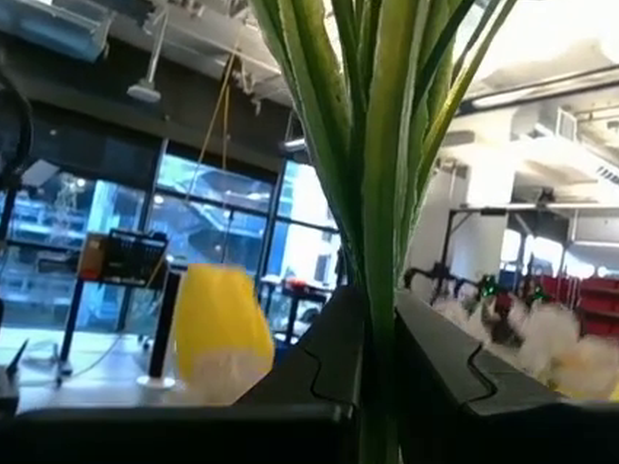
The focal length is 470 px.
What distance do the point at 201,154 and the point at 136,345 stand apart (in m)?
2.127

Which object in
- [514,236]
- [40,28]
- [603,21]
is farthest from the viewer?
[514,236]

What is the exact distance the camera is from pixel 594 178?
5.496 meters

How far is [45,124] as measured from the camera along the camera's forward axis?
15.222 feet

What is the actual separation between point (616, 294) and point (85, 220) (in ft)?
19.587

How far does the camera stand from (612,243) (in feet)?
17.679

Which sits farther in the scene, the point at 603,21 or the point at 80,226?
the point at 80,226

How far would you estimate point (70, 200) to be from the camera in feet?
15.123

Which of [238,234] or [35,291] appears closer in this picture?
[35,291]

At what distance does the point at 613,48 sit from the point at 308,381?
3555 millimetres

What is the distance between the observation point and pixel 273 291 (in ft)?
18.861

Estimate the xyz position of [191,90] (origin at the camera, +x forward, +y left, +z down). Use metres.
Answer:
(5.260, 1.289, -1.555)

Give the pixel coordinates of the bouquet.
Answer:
[375,191]

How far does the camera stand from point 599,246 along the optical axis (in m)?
5.463

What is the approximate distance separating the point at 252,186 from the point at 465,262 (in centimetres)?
255.7

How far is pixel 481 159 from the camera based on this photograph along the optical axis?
5347mm

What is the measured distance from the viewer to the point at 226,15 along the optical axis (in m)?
3.998

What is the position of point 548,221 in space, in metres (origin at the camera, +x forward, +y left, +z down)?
(5.248, -2.747, -0.118)
